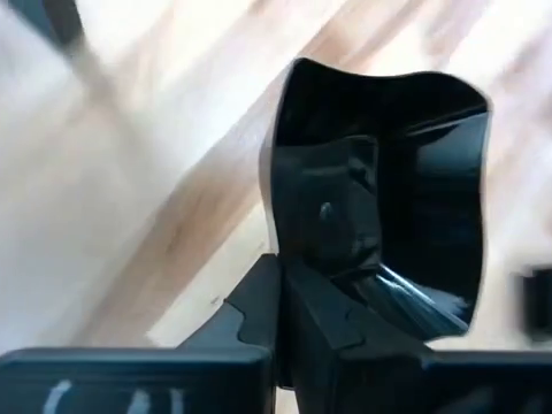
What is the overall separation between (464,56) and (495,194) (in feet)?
0.348

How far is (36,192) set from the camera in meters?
0.184

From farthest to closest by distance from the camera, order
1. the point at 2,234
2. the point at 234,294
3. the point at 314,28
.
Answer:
the point at 314,28 → the point at 2,234 → the point at 234,294

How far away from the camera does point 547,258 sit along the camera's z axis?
0.314 metres

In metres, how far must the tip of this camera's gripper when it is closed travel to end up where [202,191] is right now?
0.118

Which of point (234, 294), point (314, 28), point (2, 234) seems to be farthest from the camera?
point (314, 28)

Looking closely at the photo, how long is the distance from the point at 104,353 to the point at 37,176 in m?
0.187

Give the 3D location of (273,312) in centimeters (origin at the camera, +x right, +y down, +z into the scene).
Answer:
(-0.1, 2.0, 7.1)

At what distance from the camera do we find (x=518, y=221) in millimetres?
302

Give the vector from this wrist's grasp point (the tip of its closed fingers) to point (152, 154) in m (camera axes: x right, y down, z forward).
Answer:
(-0.072, -0.049, 0.095)

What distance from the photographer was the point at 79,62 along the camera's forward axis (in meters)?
0.191

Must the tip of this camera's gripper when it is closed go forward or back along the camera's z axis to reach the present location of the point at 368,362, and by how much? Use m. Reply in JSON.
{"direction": "back", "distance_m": 0.058}

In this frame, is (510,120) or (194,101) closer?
(194,101)

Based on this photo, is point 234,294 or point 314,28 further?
point 314,28

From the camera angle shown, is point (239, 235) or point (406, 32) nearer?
point (239, 235)

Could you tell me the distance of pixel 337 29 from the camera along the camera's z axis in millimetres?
247

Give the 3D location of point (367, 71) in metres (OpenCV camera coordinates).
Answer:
(0.061, -0.091, 0.255)

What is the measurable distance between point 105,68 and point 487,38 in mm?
276

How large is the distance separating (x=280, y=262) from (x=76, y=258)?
14.1 cm

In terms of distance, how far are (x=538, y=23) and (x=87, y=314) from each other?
39.2cm

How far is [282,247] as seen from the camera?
0.411ft

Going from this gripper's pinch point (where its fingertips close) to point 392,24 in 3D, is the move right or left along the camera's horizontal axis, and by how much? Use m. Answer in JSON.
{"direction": "right", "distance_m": 0.078}

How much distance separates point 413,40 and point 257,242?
181mm

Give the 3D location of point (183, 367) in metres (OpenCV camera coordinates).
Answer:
(-0.009, 0.015, 0.034)

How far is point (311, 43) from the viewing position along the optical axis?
24.0 centimetres

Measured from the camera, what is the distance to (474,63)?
11.35 inches

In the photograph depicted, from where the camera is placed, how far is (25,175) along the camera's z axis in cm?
18.2
